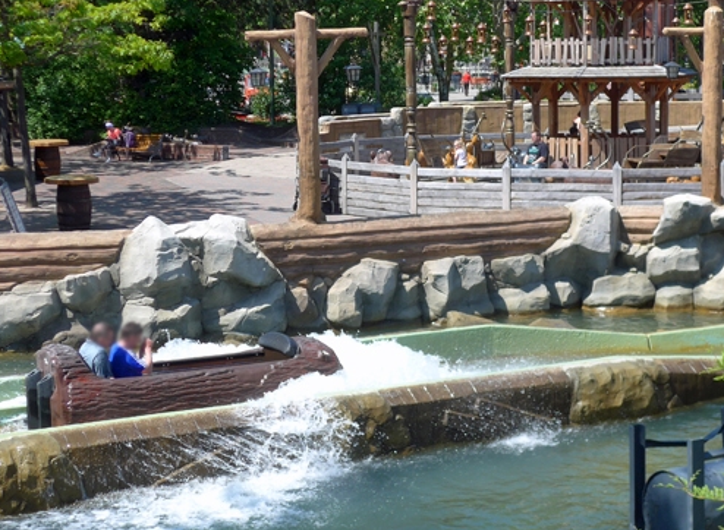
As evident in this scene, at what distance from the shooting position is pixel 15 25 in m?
22.6

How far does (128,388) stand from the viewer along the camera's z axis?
10757mm

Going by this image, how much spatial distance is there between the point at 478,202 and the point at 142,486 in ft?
33.6

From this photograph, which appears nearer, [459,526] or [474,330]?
[459,526]

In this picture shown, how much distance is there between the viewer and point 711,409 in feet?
39.7

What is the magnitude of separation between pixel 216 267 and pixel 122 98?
71.2ft

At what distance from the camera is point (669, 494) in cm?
749

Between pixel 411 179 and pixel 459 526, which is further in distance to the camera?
pixel 411 179

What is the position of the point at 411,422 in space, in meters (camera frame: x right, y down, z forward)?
(0.42, 1.35, 11.00)

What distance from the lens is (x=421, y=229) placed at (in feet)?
55.8

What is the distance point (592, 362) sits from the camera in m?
12.1

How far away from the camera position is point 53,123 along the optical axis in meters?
35.5

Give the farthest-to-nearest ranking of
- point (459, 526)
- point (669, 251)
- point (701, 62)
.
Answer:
point (701, 62)
point (669, 251)
point (459, 526)

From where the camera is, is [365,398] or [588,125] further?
[588,125]

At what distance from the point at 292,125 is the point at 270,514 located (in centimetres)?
3039

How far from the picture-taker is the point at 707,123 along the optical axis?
18.0 metres

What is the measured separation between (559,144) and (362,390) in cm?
1309

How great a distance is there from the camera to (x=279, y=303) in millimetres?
16122

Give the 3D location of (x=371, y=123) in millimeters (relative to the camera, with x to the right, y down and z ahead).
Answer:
(208, -3060, 27750)

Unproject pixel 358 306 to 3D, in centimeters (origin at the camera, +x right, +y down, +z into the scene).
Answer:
(-5, 53, 1645)

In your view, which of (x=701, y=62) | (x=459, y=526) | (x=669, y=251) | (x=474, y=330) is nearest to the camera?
(x=459, y=526)

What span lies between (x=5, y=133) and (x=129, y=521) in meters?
21.5

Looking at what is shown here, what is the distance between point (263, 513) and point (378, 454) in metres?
1.36
